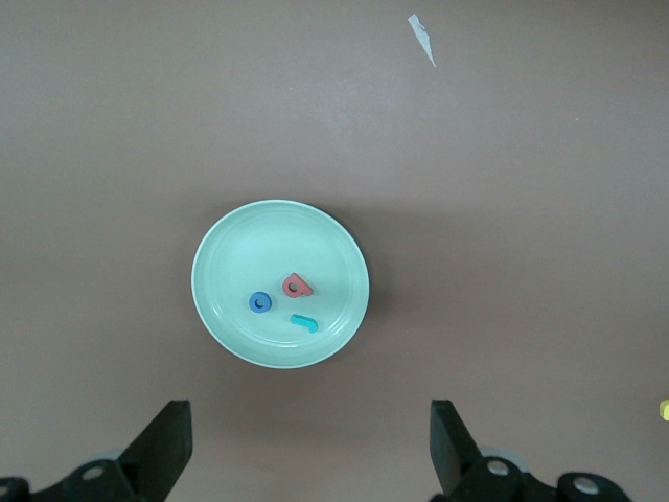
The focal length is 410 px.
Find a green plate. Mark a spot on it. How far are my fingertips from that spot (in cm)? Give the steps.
Where the fingertips would meet: pixel (312, 408), depth: about 16.4 cm
Green plate: pixel (266, 241), depth: about 46.2 cm
Forward = object depth - fingertip depth = 46.2 - 16.4 = 29.8 cm
Right of the fingertips: about -7.1 cm
Down from the fingertips: about -7.9 cm
Distance = sqrt(forward^2 + right^2 + down^2) = sqrt(29.8^2 + (-7.1)^2 + (-7.9)^2) = 31.6 cm
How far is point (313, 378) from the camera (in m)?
0.509
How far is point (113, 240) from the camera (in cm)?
47.3
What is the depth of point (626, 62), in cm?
41.0
